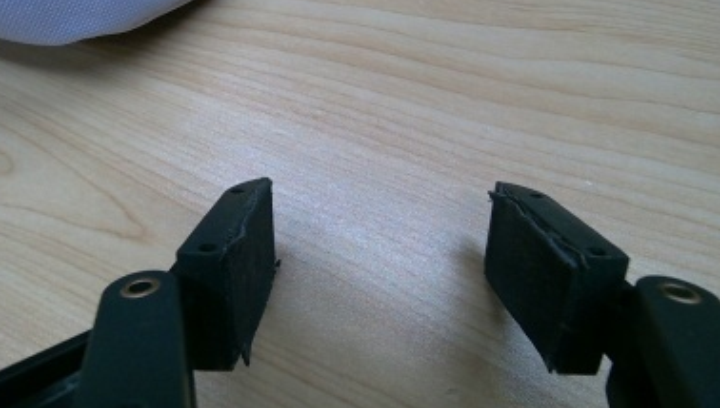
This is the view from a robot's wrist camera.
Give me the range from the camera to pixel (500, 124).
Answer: 0.131 m.
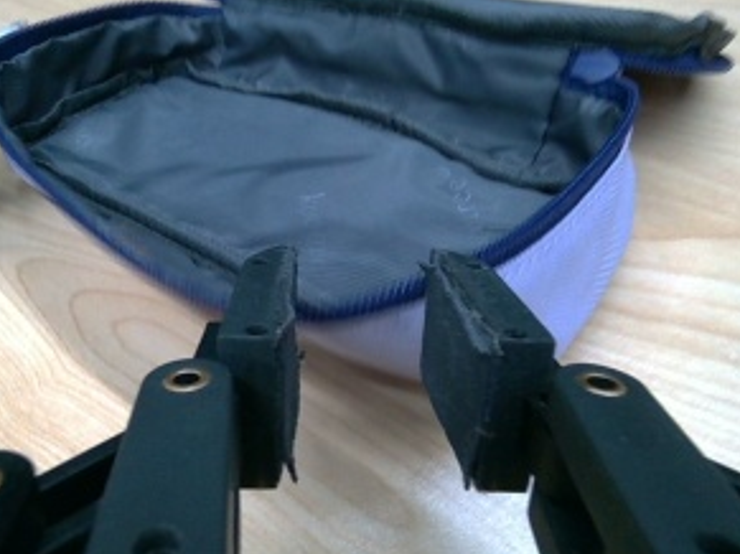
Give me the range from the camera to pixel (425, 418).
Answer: 0.140 m.
